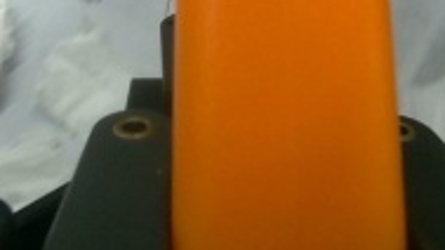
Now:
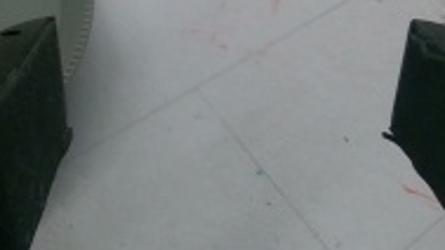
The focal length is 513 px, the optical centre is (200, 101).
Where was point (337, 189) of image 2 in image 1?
out of view
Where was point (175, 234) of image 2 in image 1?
out of view
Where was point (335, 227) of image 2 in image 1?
out of view
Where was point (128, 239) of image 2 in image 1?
out of view
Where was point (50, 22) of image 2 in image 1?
out of view
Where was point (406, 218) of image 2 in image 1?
out of view
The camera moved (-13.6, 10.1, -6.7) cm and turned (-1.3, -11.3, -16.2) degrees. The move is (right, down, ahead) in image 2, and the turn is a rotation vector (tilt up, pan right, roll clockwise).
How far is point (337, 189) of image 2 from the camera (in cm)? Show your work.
In image 1: out of view, so can't triangulate
Depth ≈ 18.3 cm
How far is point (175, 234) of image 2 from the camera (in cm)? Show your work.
In image 1: out of view, so can't triangulate
Depth ≈ 17.4 cm
